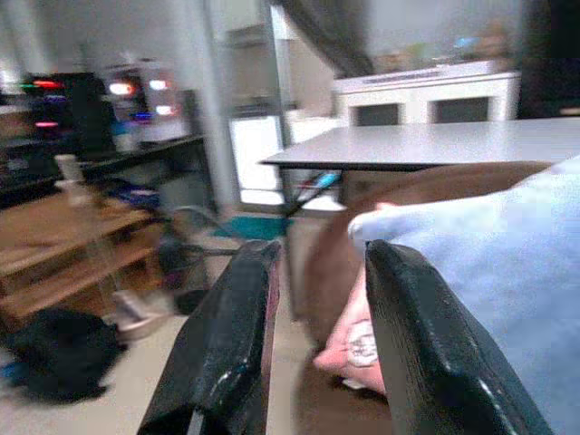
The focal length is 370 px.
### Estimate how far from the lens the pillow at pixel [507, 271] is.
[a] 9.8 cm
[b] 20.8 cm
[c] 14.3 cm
[c]

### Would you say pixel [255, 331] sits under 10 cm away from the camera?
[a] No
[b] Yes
[b]

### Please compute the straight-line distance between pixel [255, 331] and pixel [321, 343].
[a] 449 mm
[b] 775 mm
[b]

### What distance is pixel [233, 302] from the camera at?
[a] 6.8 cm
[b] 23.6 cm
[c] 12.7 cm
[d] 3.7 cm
[a]

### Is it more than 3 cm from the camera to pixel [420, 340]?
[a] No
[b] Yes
[b]

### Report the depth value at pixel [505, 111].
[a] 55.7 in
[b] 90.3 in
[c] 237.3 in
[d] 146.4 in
[a]

